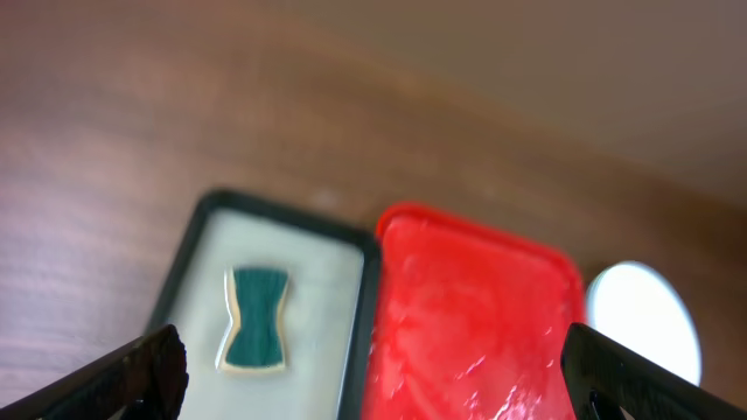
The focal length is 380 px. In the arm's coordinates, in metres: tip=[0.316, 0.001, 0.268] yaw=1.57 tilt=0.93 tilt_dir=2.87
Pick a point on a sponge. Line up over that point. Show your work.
Sponge: pixel (252, 345)
Going straight down, the gripper lands at: (266, 370)
Gap right in the image ≈ -0.014 m
Gap up in the image ≈ 0.019 m
Image right, in the arm's axes = (cos(yaw), sin(yaw)) = (cos(1.57), sin(1.57)) = (0.001, 1.000)
Image up, in the arm's axes = (-sin(yaw), cos(yaw)) = (-1.000, 0.001)
Move = gap right × image right + gap up × image up = -0.014 × (0.001, 1.000) + 0.019 × (-1.000, 0.001) = (-0.019, -0.014) m
Goal = tip + move = (0.316, 0.001) + (-0.019, -0.014) = (0.297, -0.013) m
Distance to move = √((-0.019)² + (-0.014)²) = 0.024 m
Lined up before moving (within 0.02 m)? 0.024 ≥ 0.02, so no
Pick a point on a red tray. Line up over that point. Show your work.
Red tray: pixel (481, 295)
Going straight down, the gripper lands at: (266, 370)
Gap right in the image ≈ 0.244 m
Gap up in the image ≈ 0.088 m
Image right, in the arm's axes = (cos(yaw), sin(yaw)) = (cos(1.57), sin(1.57)) = (0.001, 1.000)
Image up, in the arm's axes = (-sin(yaw), cos(yaw)) = (-1.000, 0.001)
Move = gap right × image right + gap up × image up = 0.244 × (0.001, 1.000) + 0.088 × (-1.000, 0.001) = (-0.088, 0.244) m
Goal = tip + move = (0.316, 0.001) + (-0.088, 0.244) = (0.228, 0.245) m
Distance to move = √((-0.088)² + 0.244²) = 0.259 m
Lined up before moving (within 0.02 m)? 0.259 ≥ 0.02, so no
